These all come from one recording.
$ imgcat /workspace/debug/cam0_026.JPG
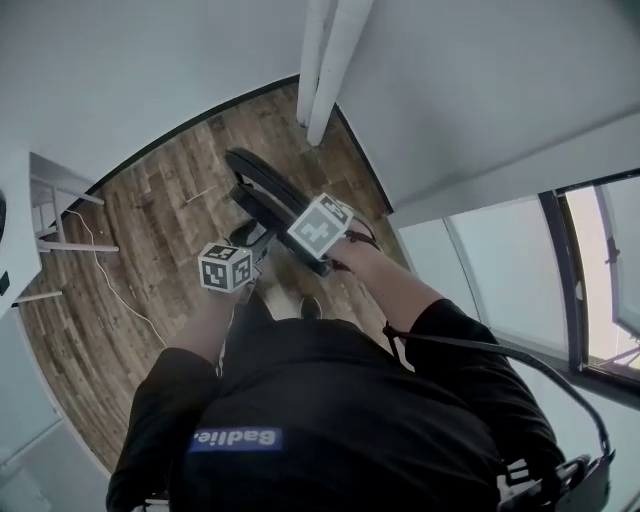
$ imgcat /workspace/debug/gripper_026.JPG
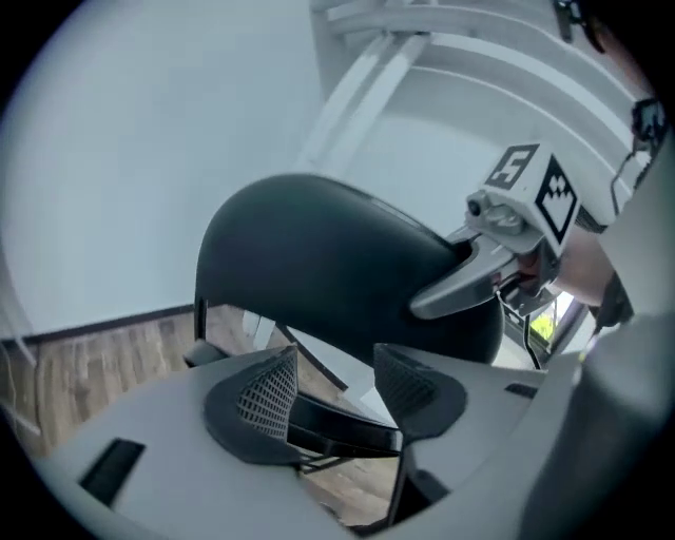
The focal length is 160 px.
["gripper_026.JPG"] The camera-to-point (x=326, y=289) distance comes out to 15.0cm.
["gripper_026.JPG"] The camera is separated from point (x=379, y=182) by 67.9cm.
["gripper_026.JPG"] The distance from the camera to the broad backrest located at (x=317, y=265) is 14.6cm.
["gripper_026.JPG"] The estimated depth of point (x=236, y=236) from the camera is 15.0cm.
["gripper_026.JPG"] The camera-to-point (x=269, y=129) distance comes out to 68.8cm.
